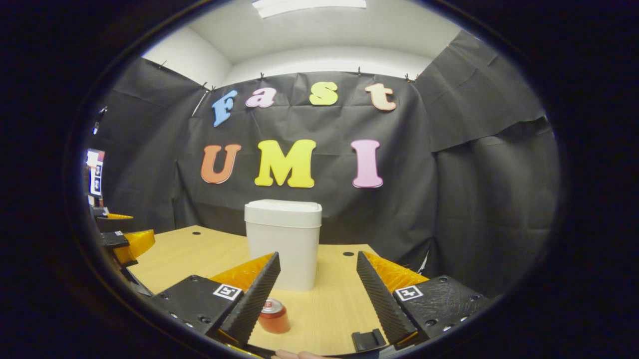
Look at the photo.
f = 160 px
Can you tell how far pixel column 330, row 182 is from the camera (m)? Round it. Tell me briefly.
0.86 meters, roughly.
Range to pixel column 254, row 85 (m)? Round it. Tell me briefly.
Approximately 0.94 meters.
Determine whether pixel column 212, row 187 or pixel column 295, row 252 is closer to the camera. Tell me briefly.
The closer one is pixel column 295, row 252.
